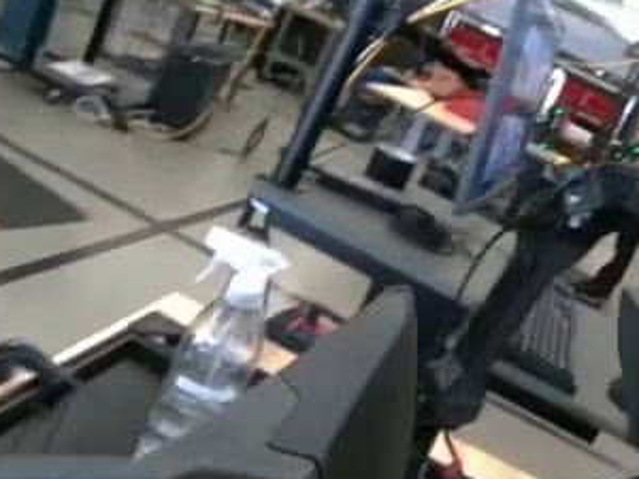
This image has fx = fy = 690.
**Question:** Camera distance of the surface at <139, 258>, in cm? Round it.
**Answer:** 315 cm

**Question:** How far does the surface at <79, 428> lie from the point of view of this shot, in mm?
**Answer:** 769 mm

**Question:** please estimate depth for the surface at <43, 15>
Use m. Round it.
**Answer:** 4.59 m

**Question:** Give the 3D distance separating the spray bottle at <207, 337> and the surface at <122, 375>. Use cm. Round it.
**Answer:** 23 cm

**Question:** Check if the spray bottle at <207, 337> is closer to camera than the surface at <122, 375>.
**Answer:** Yes

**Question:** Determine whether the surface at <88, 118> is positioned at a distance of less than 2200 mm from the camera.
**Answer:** No

